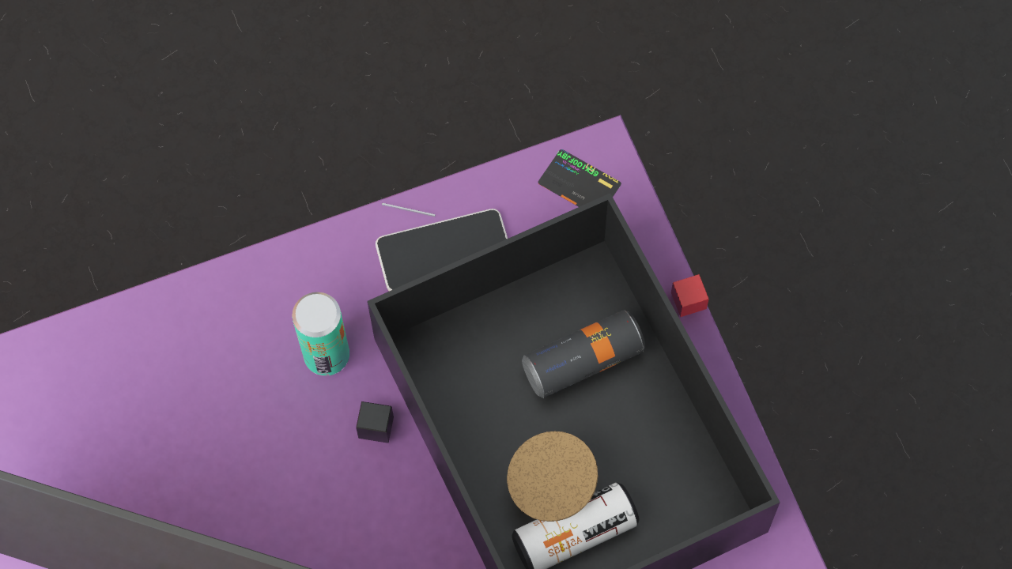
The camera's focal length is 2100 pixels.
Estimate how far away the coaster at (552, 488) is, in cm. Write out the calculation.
True span ≈ 10.0 cm
Endpoints: (552, 431), (552, 521)
Apparent span = 521 − 431 = 90 px
Distance = focal length × true span / apparent span = 2100 × 10.0 / 90 = 233.3 cm
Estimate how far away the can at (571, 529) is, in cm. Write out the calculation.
True span ≈ 13.8 cm
Endpoints: (518, 554), (633, 501)
Apparent span = √((633 − 518)² + (554 − 501)²) = 127 px
Distance = focal length × true span / apparent span = 2100 × 13.8 / 127 = 228.2 cm
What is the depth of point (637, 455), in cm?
236.6
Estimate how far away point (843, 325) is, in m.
3.393
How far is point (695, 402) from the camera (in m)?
2.373
